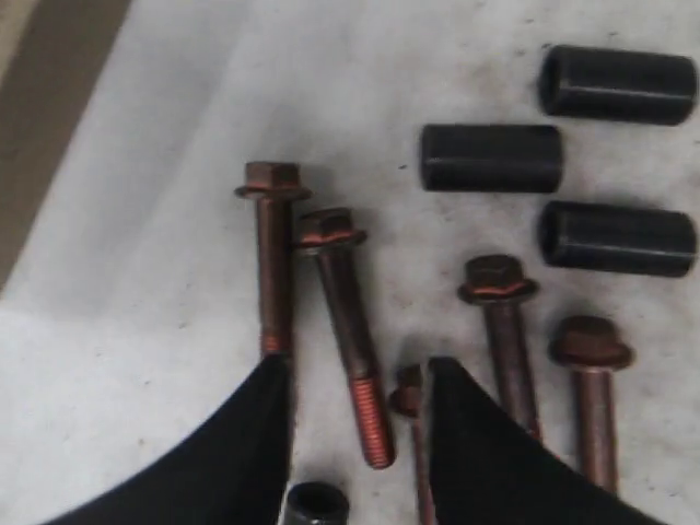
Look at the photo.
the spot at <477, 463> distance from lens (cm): 8.6
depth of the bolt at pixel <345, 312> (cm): 14.5
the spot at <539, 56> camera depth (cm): 14.7
